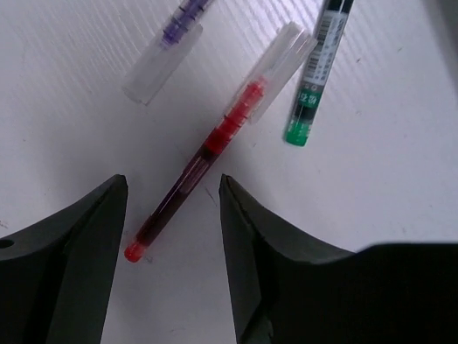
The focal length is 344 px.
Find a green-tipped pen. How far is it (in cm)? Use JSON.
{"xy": [327, 45], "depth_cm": 14.4}
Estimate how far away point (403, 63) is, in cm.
14.9
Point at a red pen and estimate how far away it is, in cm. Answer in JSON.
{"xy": [196, 170], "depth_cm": 16.8}
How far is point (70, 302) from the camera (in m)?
0.08
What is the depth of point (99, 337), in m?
0.11
